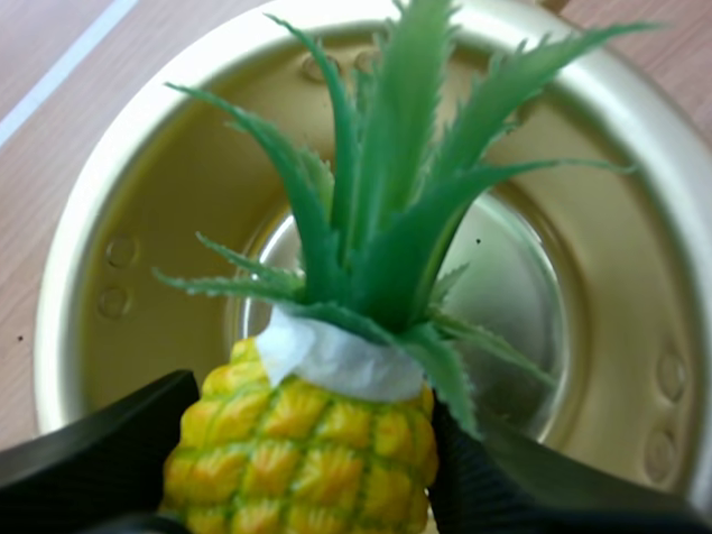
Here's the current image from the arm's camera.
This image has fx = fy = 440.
- Need depth of the point at column 52, row 456 from the camera.
- 6.9 centimetres
- Tell me the distance from the viewpoint to the point at column 92, row 342.
- 12.7 centimetres
- Is the point at column 473, row 297 more remote from the camera than the pineapple seen at column 299, row 447? Return a boolean.
- true
